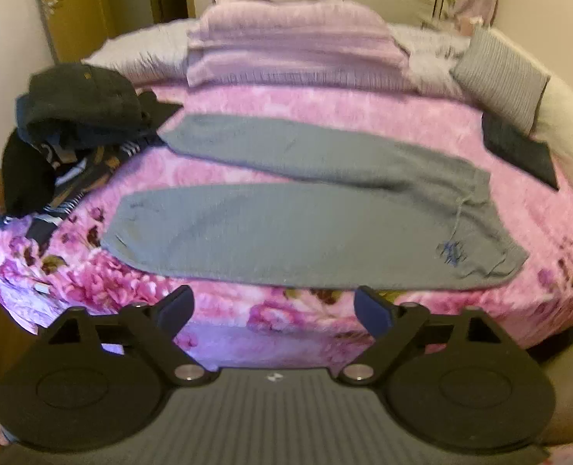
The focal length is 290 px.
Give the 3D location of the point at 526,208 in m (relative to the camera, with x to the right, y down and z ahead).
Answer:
(0.686, -0.062, 0.623)

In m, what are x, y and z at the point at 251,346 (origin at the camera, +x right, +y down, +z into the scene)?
(-0.056, 0.189, 0.456)

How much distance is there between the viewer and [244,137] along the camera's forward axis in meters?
0.720

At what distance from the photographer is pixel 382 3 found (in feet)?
5.811

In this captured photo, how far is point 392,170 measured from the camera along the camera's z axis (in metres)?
0.614

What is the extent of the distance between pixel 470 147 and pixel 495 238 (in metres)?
0.434

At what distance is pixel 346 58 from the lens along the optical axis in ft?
2.806

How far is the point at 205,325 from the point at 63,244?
1.191 feet

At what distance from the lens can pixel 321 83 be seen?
3.009ft

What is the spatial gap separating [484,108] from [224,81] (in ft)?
3.480

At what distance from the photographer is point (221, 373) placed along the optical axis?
2.49 inches

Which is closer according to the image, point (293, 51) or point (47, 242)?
point (47, 242)

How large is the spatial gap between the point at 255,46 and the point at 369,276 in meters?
0.808

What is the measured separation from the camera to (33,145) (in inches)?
16.37

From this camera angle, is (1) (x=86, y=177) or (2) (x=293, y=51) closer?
(1) (x=86, y=177)

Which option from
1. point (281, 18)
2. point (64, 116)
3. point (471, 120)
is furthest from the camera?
point (471, 120)

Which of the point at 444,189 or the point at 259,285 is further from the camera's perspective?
the point at 444,189

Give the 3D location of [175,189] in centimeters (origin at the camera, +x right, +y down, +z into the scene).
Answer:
(-23.2, -8.9, 57.8)

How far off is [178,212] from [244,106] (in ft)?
1.491

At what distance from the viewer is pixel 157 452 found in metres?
0.037

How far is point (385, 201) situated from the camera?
565mm

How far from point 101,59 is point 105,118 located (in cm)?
70.9

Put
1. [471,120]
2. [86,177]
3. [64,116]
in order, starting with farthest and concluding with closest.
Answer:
1. [471,120]
2. [86,177]
3. [64,116]
